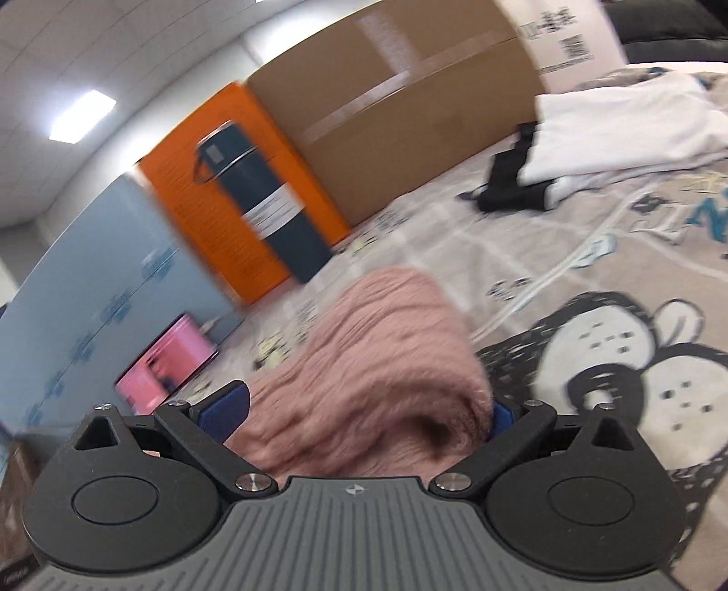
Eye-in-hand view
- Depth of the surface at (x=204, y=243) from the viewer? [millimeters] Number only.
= 465
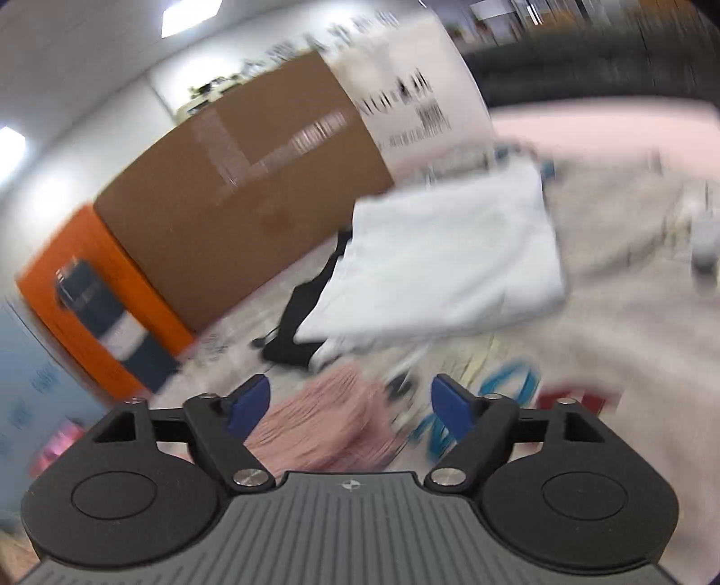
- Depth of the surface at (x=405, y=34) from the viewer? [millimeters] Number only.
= 431
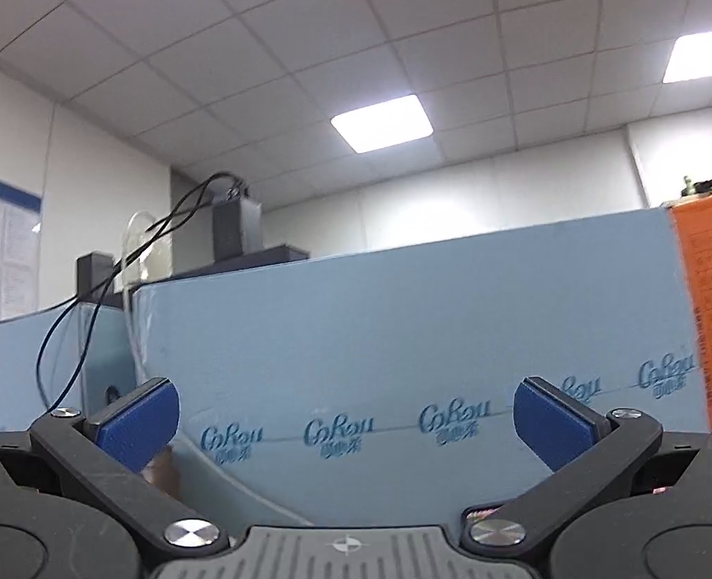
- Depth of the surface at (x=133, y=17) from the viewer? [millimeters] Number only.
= 2130
